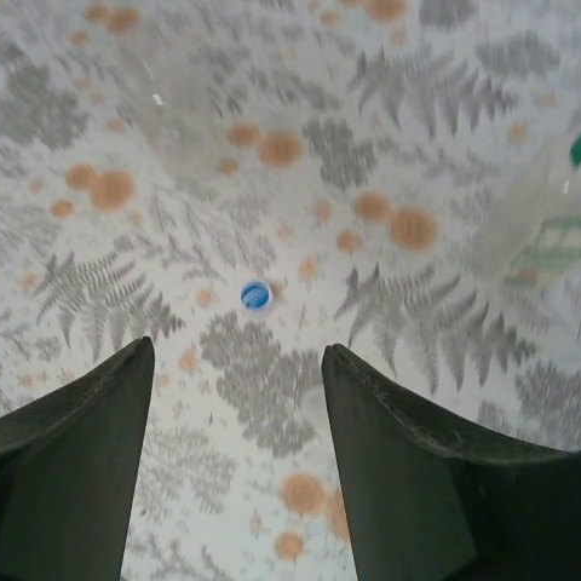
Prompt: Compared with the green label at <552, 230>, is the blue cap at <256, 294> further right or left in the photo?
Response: Left

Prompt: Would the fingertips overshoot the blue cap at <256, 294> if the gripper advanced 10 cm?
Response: No

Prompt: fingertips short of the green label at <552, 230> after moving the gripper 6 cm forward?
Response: Yes

